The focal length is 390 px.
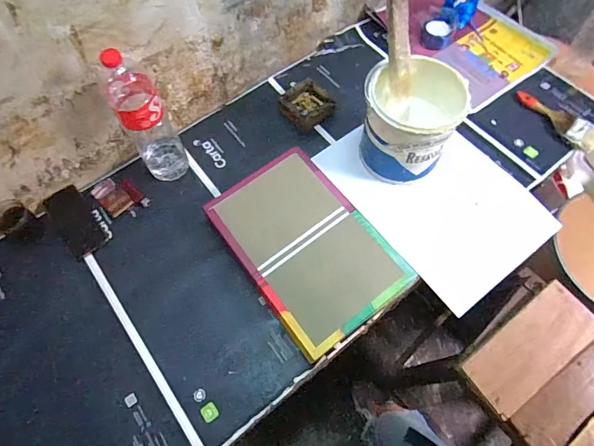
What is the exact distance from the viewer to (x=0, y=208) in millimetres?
821

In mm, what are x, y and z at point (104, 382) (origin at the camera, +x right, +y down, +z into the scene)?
(-349, 288, 712)

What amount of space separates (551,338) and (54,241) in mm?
1109

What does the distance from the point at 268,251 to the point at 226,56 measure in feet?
1.523

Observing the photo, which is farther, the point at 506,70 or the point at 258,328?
the point at 506,70

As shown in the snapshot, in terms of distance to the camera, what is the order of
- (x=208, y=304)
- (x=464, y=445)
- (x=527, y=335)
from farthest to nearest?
(x=464, y=445)
(x=527, y=335)
(x=208, y=304)

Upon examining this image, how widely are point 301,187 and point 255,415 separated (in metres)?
0.444

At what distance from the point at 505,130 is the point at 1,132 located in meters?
1.052

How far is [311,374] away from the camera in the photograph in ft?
2.291

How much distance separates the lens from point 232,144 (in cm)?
94.4

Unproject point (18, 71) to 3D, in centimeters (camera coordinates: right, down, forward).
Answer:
(-47.2, -25.7, 66.7)

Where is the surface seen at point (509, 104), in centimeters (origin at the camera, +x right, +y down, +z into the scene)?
(52.3, -29.0, 96.5)

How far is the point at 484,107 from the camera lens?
3.197ft

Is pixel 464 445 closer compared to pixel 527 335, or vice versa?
pixel 527 335

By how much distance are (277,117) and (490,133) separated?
1.654ft

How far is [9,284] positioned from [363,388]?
117.0cm

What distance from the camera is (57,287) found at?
808 mm

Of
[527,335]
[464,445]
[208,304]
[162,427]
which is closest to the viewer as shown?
[162,427]

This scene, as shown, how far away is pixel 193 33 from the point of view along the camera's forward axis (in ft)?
2.692

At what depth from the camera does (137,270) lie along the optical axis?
80.4 cm

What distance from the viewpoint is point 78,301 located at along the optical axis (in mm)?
788

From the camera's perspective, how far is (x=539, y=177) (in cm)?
86.0

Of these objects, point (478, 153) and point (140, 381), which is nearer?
point (140, 381)
